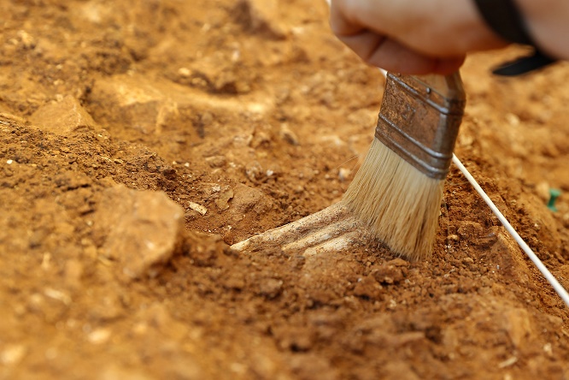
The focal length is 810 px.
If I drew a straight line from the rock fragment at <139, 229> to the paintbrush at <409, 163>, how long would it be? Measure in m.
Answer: 0.148 meters
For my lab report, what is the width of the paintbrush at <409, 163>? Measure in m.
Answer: 0.043 meters
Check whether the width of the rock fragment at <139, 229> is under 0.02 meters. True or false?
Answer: False
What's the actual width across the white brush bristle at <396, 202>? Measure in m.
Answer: 0.049 meters
